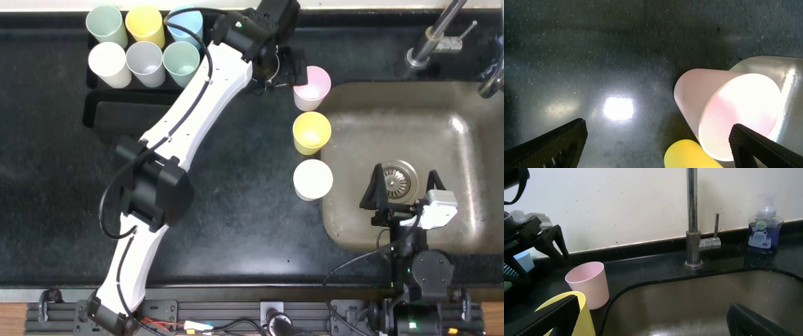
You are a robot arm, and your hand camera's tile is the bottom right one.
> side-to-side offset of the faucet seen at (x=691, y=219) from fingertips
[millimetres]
91 millimetres to the right
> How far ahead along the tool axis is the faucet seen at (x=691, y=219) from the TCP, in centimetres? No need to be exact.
31 centimetres
